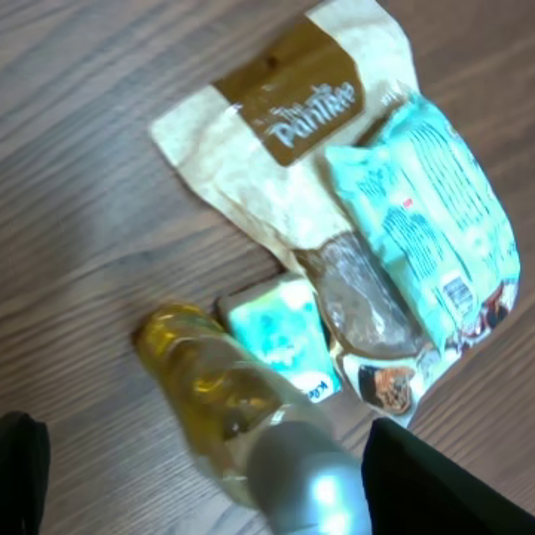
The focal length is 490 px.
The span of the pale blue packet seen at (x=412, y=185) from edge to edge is 0.070m.
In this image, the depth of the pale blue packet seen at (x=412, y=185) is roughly 0.251m.
